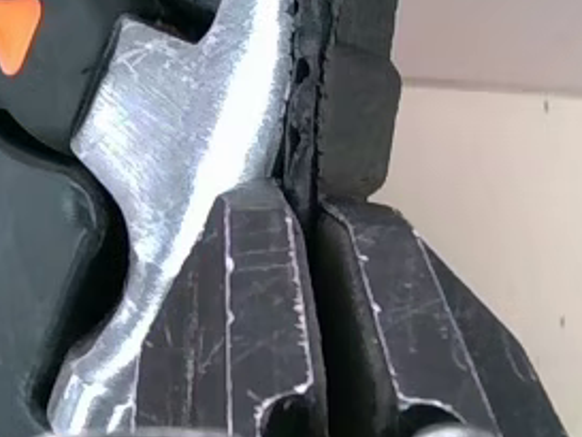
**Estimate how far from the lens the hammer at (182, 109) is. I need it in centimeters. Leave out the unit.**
10.7

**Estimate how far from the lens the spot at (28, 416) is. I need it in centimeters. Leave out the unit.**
12.2

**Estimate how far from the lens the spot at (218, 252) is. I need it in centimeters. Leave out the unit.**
8.0

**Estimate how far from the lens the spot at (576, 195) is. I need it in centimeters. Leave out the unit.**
16.2

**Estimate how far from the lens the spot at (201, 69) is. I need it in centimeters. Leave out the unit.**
10.5

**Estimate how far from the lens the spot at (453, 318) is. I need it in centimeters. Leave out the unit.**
7.2

